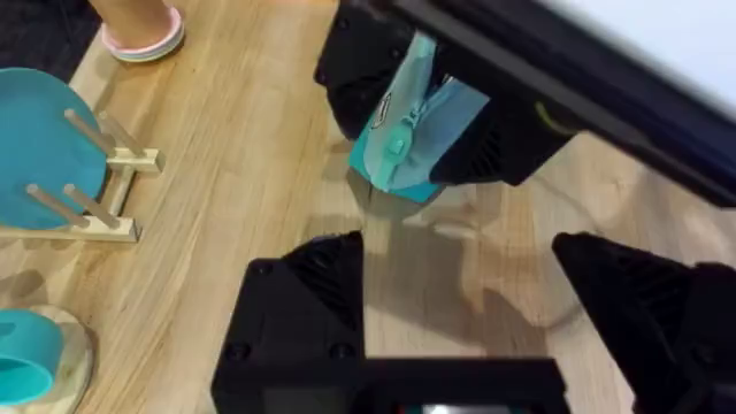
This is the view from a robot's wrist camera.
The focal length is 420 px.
The turquoise plate at (41, 145) sits 0.306 m from the camera.
Of the pair the rack at (106, 227) and the spot at (278, 115), the one farther out is the spot at (278, 115).
Straight-line distance, the turquoise plate at (41, 145) to the spot at (237, 235): 0.153 m.
The depth of the spot at (451, 345) is 0.301 m.
From the viewpoint of this photo, the spot at (453, 205) is 0.352 m away.
Between the spot at (547, 36) and the spot at (146, 154), the one that lies farther from the camera is the spot at (146, 154).
Out of the spot at (708, 147) and the spot at (237, 235), closest to the camera is the spot at (708, 147).
